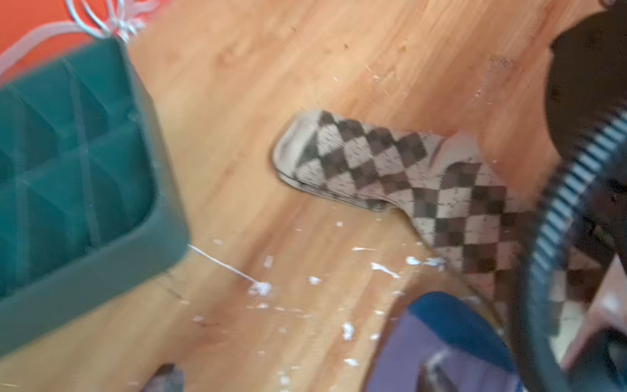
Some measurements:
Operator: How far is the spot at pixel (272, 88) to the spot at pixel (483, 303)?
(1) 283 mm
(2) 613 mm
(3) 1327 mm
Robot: 1
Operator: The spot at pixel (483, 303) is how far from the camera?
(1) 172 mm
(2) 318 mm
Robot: 2
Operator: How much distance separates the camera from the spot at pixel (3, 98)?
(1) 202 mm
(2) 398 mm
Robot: 2
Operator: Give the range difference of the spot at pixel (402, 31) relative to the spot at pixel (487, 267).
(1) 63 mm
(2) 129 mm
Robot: 2
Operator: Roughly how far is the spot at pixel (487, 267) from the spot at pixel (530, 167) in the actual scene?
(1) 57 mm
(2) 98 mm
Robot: 2
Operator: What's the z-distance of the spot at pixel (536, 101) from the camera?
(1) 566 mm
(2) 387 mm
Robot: 2
